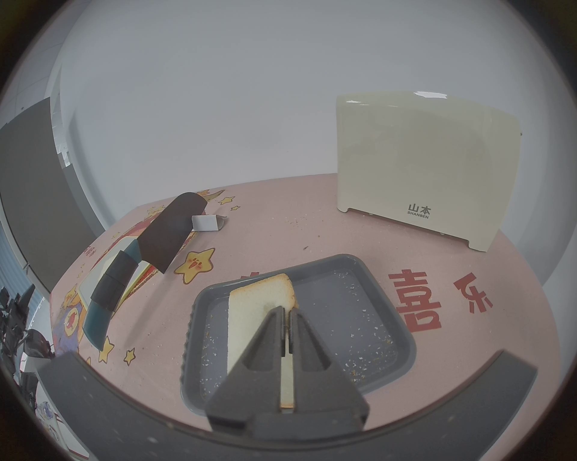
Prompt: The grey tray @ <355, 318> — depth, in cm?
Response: Its depth is about 10.1 centimeters.

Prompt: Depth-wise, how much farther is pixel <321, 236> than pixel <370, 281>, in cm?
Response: Depth difference is 7.5 centimeters.

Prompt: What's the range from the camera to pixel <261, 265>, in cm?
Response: Maybe 16.8 centimeters.

